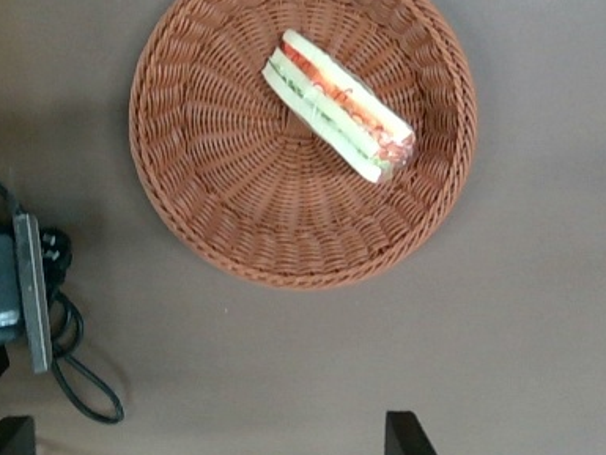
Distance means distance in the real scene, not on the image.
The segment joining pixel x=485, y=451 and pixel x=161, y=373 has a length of 365 mm.
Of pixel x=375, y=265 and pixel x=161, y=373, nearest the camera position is pixel x=375, y=265.
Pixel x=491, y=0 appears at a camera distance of 522 mm.
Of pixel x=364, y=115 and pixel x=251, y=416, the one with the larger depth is pixel x=251, y=416.
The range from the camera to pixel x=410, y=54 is 522 mm.
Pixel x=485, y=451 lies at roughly 692 mm from the camera.
